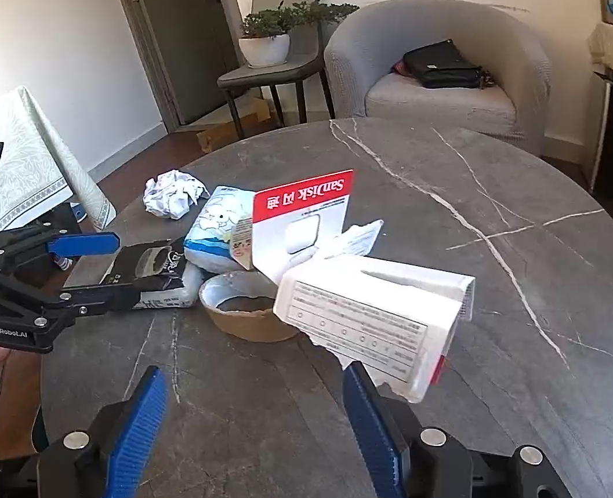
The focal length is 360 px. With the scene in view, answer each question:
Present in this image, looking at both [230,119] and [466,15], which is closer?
[466,15]

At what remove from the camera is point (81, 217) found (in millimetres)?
1529

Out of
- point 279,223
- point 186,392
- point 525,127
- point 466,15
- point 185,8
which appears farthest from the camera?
point 185,8

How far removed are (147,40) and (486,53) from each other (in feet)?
6.811

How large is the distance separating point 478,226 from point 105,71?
93.32 inches

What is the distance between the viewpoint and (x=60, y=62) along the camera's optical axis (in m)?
1.512

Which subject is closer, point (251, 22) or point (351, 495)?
point (351, 495)

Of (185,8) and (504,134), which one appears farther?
(185,8)

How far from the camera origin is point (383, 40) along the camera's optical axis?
1.182 m

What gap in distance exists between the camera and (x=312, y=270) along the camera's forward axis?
158mm

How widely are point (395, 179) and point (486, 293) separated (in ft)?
0.484

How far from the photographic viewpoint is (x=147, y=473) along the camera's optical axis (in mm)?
133

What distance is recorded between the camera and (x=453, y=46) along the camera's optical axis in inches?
46.52

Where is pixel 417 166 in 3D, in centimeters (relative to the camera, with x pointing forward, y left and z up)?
(32.3, -10.7, 7.9)

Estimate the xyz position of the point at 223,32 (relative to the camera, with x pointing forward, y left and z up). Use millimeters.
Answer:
(2499, 611, 1812)

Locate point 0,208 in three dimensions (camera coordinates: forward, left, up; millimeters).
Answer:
(536, 629, 100)

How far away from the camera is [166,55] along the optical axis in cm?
211.6

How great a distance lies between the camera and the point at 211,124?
229.4 centimetres

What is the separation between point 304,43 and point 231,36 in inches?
61.31

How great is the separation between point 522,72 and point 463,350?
102.2 centimetres

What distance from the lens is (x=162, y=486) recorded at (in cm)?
12.8

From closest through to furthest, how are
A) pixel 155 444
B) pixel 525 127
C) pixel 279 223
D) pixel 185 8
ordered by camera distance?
1. pixel 155 444
2. pixel 279 223
3. pixel 525 127
4. pixel 185 8

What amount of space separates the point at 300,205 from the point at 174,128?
8.291 ft
